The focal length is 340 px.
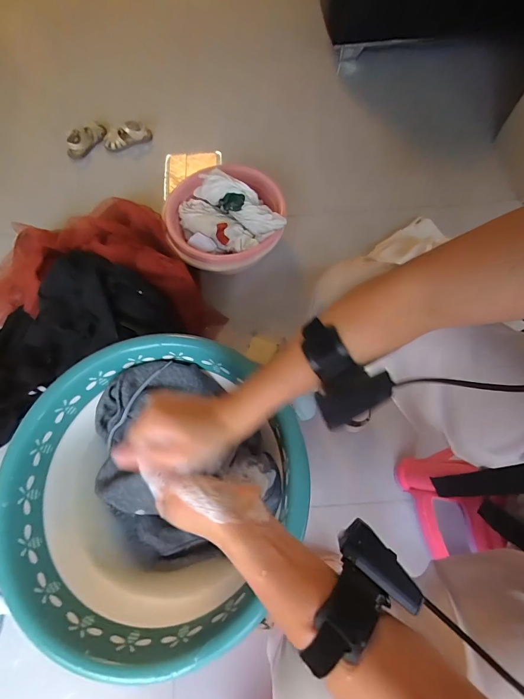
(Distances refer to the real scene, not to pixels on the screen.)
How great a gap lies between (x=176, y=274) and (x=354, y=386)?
0.553 meters

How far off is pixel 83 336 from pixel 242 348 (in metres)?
0.385

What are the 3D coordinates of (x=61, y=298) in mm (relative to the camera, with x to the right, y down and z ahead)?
(-472, -120, 810)

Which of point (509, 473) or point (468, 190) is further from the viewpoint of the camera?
point (468, 190)

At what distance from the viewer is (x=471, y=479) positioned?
509 millimetres

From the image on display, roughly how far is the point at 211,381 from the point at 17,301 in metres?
0.705

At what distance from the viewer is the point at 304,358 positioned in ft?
1.040

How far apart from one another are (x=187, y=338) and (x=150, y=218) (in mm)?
540

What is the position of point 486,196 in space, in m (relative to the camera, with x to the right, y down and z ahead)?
(0.699, -0.476, 1.072)

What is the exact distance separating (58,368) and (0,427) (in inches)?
6.78

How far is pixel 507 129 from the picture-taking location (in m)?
1.267

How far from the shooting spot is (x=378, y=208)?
1.148 metres

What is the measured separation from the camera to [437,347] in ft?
1.257

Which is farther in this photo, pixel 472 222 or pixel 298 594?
pixel 472 222

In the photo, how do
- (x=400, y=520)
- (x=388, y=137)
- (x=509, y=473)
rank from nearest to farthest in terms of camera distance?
(x=509, y=473) < (x=400, y=520) < (x=388, y=137)

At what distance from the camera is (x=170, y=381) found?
49.3 centimetres

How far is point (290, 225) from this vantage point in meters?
1.136

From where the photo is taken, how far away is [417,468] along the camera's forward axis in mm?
742

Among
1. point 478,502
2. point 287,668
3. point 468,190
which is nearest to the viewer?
point 287,668

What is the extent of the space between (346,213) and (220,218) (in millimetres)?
455

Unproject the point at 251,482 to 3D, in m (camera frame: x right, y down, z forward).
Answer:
(-0.011, 0.128, 0.331)

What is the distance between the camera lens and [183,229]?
938 millimetres

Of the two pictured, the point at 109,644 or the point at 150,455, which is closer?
the point at 150,455
